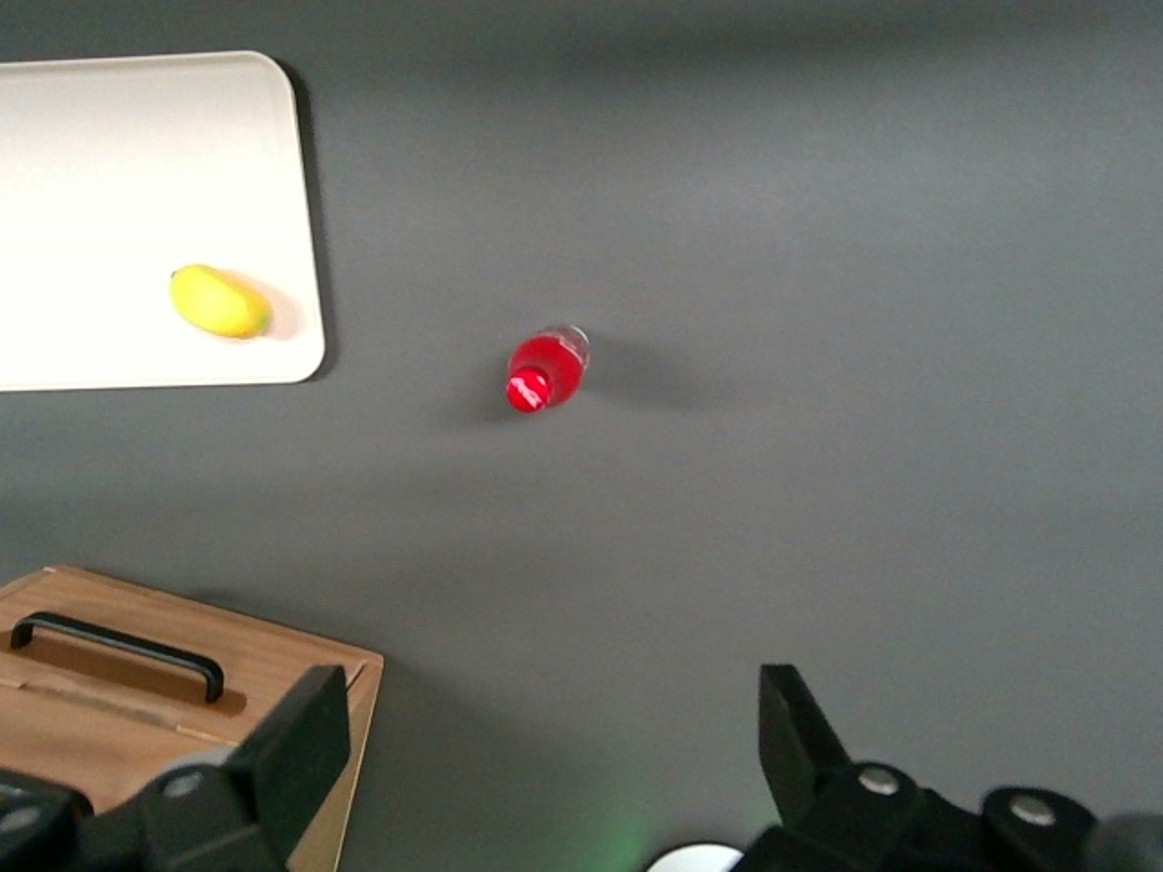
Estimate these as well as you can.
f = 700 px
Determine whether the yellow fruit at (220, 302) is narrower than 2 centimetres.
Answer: no
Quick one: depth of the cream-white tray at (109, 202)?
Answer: 59 centimetres
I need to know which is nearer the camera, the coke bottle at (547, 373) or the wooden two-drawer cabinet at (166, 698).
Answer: the coke bottle
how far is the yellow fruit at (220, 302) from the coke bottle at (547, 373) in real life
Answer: 31 centimetres
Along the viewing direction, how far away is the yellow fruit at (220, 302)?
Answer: 56 centimetres
